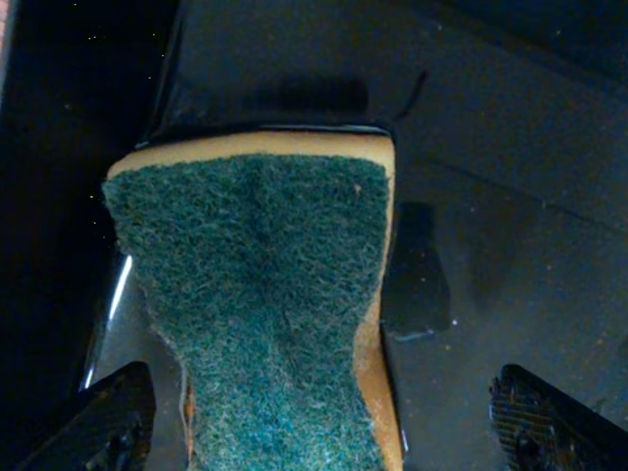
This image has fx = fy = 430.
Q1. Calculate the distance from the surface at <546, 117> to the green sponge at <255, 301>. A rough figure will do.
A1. about 83 millimetres

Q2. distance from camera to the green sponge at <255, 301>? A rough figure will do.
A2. about 86 millimetres

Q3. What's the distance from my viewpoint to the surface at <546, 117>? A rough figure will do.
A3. about 104 millimetres

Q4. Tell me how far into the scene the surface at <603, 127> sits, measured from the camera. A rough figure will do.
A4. about 105 millimetres

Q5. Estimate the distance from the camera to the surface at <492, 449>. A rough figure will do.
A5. about 129 millimetres

